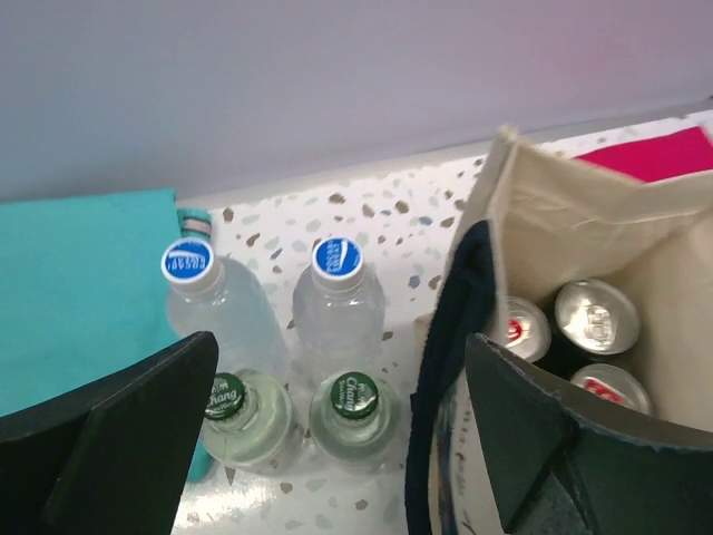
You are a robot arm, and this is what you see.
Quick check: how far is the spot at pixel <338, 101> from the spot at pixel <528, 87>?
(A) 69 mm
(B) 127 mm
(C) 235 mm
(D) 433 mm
(C)
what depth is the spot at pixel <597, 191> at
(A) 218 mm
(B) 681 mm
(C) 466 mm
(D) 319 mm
(A)
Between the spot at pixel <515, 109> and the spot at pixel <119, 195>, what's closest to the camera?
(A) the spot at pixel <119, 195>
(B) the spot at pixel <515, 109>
(A)
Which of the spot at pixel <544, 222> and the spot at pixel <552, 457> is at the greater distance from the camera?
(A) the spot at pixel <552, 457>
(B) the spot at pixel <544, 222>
(B)
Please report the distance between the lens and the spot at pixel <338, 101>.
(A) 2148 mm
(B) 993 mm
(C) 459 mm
(C)
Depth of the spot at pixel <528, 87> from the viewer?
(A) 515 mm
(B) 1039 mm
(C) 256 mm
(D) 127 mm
(A)
